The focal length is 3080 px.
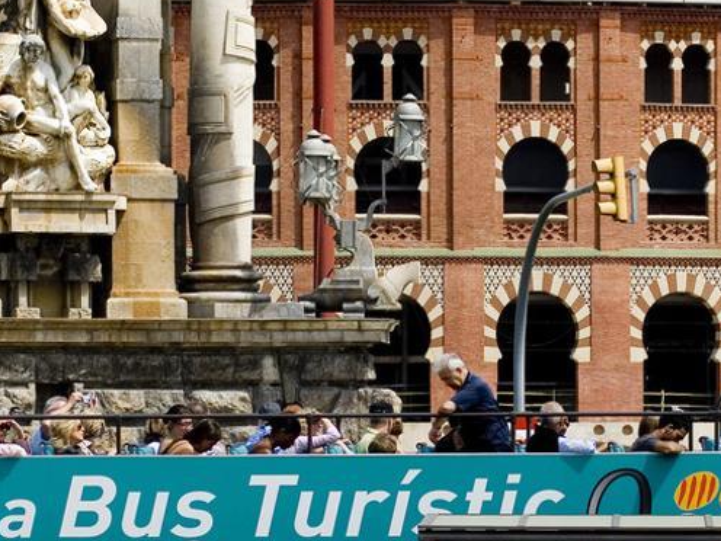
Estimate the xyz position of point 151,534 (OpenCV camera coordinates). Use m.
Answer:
(-1.44, 1.82, 21.19)

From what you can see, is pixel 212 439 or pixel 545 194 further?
pixel 545 194

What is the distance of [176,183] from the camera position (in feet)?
112

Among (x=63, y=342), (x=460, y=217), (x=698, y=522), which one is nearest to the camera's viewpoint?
(x=698, y=522)

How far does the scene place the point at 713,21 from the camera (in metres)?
76.5

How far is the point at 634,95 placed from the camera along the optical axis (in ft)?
251

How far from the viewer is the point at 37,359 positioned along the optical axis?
3279 centimetres

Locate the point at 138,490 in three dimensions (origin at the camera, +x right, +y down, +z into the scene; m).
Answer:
(-1.53, 1.52, 21.16)

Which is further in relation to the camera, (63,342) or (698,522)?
(63,342)

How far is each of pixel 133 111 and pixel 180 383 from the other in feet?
10.6

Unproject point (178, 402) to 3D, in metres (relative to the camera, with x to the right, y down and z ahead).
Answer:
(-1.91, 1.38, 32.23)

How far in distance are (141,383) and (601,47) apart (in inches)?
1760

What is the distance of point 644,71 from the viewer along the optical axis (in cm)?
7705

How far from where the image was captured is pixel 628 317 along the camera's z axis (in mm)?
76333

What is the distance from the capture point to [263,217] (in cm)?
7584

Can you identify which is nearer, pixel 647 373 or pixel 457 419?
pixel 457 419

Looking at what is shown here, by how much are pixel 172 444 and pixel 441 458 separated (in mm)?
2235

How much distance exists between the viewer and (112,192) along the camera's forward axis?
3386cm

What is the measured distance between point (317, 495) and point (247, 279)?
13.5 m

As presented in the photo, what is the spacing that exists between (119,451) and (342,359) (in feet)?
36.2

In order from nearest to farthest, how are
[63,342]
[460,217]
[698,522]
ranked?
[698,522]
[63,342]
[460,217]

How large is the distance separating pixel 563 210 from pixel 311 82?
6996 millimetres

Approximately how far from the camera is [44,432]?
74.6 ft
